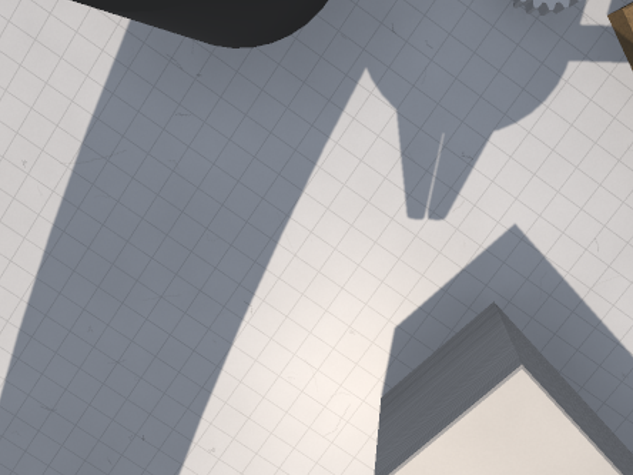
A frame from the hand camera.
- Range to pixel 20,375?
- Approx. 30.7 centimetres
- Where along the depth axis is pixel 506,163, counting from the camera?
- Approx. 26.8 centimetres
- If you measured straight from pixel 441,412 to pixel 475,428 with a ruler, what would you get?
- Approx. 1.6 centimetres
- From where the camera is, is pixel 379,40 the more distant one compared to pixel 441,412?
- Yes
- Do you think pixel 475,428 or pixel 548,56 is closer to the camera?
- Pixel 475,428
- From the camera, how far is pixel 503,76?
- Approx. 26.2 centimetres
